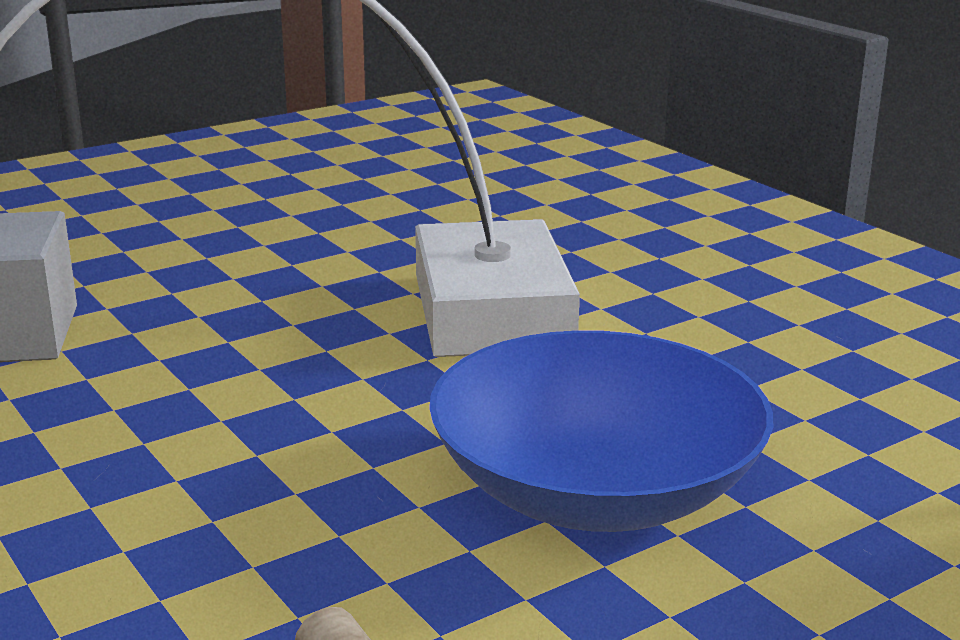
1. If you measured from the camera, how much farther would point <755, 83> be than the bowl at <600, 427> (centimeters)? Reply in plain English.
About 181.4 centimeters further away.
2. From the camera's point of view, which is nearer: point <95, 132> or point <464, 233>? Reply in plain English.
Looks like point <464, 233>.
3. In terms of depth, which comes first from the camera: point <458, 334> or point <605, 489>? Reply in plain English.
The nearer one is point <605, 489>.
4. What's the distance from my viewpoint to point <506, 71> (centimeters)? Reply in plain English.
That's 423.7 centimeters.
